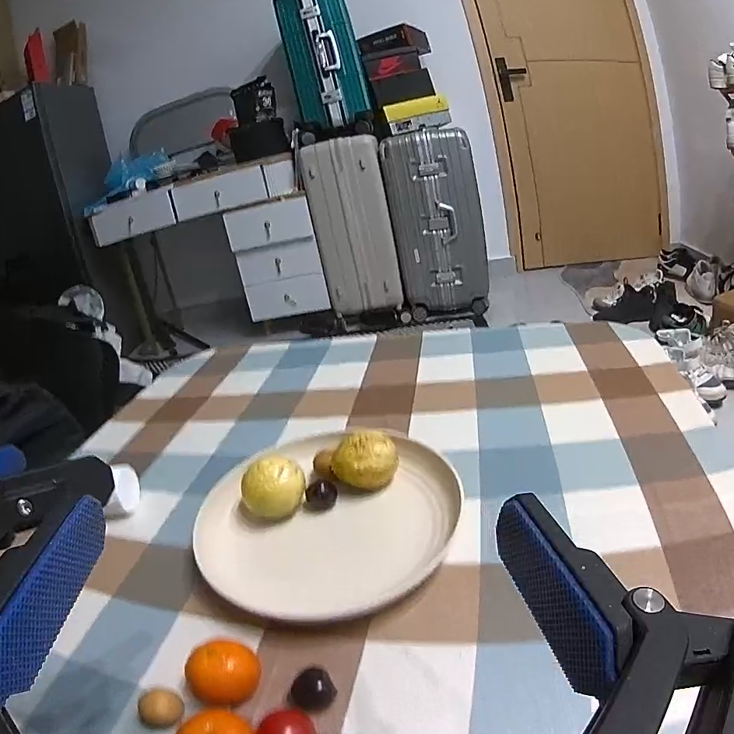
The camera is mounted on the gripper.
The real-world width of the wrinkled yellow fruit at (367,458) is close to 5cm.
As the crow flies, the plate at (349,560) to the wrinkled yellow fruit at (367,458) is 8cm.
